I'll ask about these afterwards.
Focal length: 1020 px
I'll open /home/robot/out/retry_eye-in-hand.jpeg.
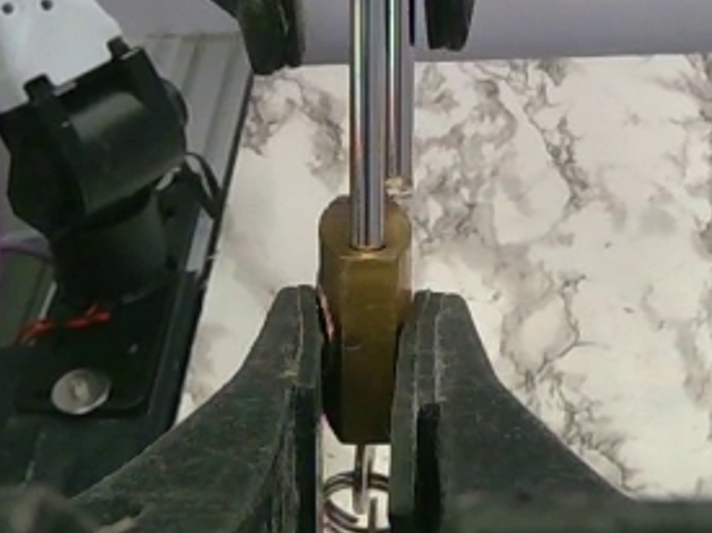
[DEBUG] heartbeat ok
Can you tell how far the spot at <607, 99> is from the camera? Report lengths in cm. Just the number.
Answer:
72.2
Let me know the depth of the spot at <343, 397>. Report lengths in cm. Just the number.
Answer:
13.1
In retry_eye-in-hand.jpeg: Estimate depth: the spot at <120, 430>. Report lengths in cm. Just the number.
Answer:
52.9
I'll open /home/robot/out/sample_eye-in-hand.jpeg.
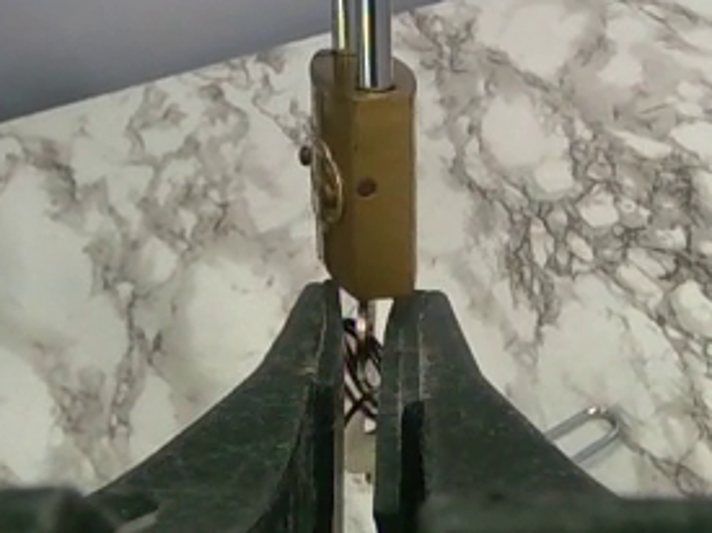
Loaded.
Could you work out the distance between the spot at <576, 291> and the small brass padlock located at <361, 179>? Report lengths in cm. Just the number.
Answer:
42.7
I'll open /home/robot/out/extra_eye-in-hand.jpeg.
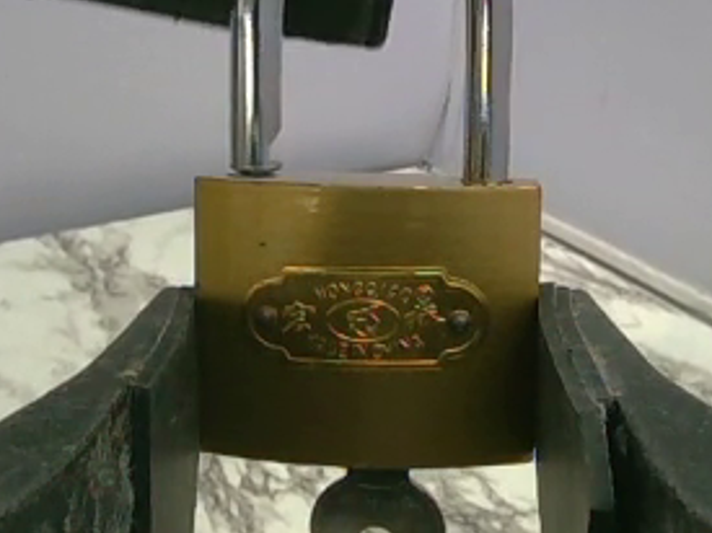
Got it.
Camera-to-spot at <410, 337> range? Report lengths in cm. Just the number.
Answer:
13.6
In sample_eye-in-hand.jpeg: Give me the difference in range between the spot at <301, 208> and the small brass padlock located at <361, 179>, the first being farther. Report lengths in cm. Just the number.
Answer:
49.7
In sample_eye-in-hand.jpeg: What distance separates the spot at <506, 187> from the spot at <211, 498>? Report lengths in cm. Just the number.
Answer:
54.8
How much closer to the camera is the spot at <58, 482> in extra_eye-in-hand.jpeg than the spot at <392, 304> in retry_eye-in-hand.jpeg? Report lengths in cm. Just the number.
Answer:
4.4
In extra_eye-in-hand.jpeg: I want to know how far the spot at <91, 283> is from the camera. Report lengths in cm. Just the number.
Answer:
71.3
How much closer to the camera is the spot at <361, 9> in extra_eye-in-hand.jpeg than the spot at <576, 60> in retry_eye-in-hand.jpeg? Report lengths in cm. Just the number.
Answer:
59.5
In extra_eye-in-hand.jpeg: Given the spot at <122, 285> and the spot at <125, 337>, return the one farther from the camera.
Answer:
spot at <122, 285>
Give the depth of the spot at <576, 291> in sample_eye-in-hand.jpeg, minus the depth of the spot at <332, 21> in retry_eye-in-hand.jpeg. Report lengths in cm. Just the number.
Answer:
-26.6
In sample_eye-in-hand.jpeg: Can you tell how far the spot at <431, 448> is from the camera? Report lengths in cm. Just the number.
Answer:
8.8
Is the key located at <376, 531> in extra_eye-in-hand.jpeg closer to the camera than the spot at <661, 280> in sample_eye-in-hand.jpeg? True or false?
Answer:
true
